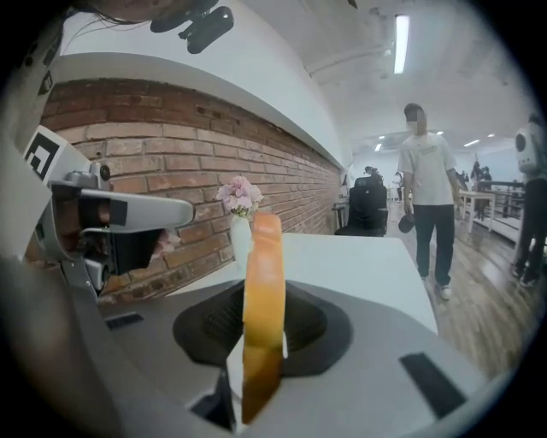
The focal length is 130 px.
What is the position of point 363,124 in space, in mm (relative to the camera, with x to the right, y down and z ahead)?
(1935, -1966, 2020)

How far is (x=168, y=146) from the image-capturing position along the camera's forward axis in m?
0.31

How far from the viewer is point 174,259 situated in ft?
1.08

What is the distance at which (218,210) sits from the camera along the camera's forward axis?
455 millimetres

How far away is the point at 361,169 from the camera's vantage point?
349.6 centimetres

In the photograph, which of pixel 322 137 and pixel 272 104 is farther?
pixel 322 137

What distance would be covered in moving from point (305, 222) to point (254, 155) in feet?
2.20

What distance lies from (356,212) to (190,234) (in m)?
1.79

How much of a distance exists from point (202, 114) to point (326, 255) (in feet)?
2.33

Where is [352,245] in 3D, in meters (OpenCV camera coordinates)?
(0.334, 0.112, 0.477)

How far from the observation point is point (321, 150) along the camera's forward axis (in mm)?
1228

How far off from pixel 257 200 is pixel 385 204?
1673 mm

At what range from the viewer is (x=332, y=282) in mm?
303

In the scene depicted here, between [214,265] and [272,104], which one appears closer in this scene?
[214,265]

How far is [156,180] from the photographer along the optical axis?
291 millimetres

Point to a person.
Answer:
(427, 188)

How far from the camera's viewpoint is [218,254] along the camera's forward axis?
44.9 cm

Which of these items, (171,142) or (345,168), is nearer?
(171,142)
